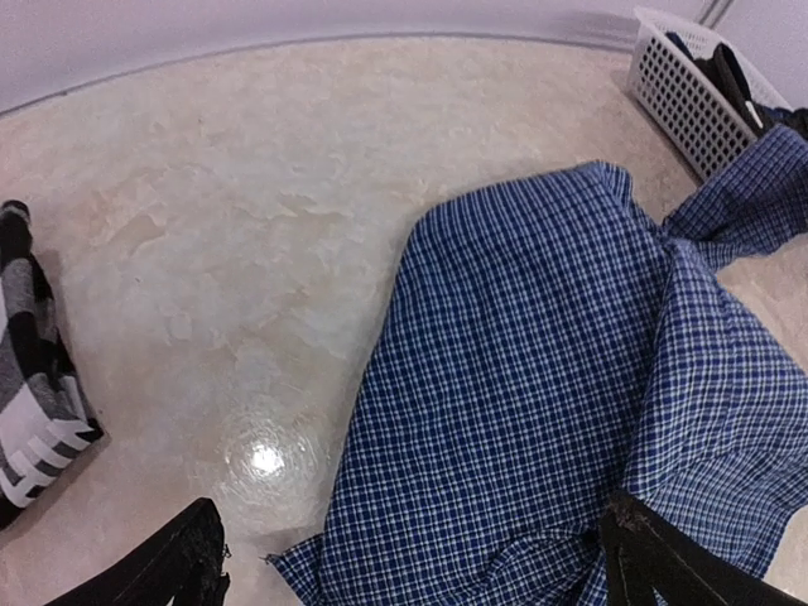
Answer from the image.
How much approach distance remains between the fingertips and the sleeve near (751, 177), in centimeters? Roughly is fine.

Approx. 24 centimeters.

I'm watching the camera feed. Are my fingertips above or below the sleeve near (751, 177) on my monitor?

The fingertips appear below the sleeve near (751, 177) in the 2D image.

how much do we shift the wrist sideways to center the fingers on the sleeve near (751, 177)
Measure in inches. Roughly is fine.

12 inches to the right to line up with the sleeve near (751, 177).

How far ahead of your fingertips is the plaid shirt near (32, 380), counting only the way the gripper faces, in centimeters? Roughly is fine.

About 6 centimeters, forward only.

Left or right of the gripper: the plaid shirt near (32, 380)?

For the plaid shirt near (32, 380), it's left.

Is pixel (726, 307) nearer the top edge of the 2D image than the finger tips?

Yes.

